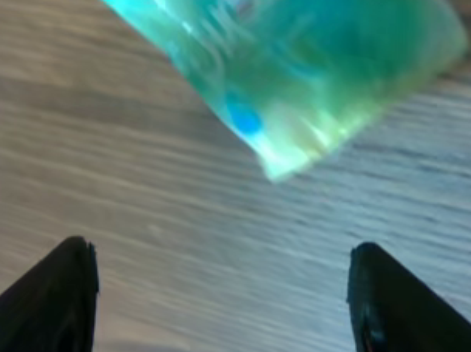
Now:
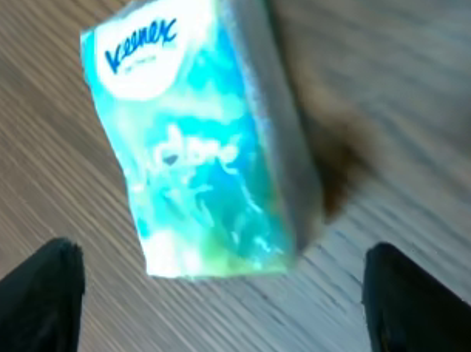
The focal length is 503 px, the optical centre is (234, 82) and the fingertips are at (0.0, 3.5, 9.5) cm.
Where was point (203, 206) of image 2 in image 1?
[312, 45]
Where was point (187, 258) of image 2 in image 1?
[315, 131]
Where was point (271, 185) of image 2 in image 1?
out of view
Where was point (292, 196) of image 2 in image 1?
out of view
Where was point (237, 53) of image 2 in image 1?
out of view
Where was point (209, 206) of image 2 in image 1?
[319, 40]
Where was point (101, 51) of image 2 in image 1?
out of view
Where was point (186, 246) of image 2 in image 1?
[305, 116]
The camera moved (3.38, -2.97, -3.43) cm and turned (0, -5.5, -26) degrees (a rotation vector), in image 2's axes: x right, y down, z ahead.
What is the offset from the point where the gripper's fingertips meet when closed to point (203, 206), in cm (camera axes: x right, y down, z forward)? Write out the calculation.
In image 1: (312, 45)
Lens distortion: small
Without the rotation = (312, 45) rotated by (0, 5.5, 26) degrees = (369, 94)
Shift in x = 369 − 203 = 166 px
Pixels from centre = 369 − 234 = 135 px
Depth = (focal length × move right − pixels from centre × move ahead) / shift = (503 × 3.38 − 135 × (-3.43)) / 166 = (1700.14 − (-463.05)) / 166 = 2163.19 / 166 = 13.0 cm
Right of the camera = (x − centre x) × depth / focal length = (203 − 234) × 13.0 / 503 = -0.8 cm
Down from the camera = (y − centre y) × depth / focal length = (206 − 82) × 13.0 / 503 = 3.2 cm
From the fingertips = (right, down, depth) − fingertips = (-0.8, 3.2, 13.0) − (0.0, 3.5, 9.5) = (-0.8, -0.3, 3.5) cm
Would the fingertips close on that exact spot? no
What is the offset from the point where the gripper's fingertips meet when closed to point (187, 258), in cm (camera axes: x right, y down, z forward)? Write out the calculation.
In image 1: (315, 131)
Lens distortion: small
Without the rotation = (315, 131) rotated by (0, 5.5, 26) degrees = (333, 174)
Shift in x = 333 − 187 = 146 px
Pixels from centre = 333 − 234 = 99 px
Depth = (focal length × move right − pixels from centre × move ahead) / shift = (503 × 3.38 − 99 × (-3.43)) / 146 = (1700.14 − (-339.57)) / 146 = 2039.71 / 146 = 14.0 cm
Right of the camera = (x − centre x) × depth / focal length = (187 − 234) × 14.0 / 503 = -1.3 cm
Down from the camera = (y − centre y) × depth / focal length = (258 − 82) × 14.0 / 503 = 4.9 cm
From the fingertips = (right, down, depth) − fingertips = (-1.3, 4.9, 14.0) − (0.0, 3.5, 9.5) = (-1.3, 1.4, 4.5) cm
Would the fingertips close on that exact spot? no
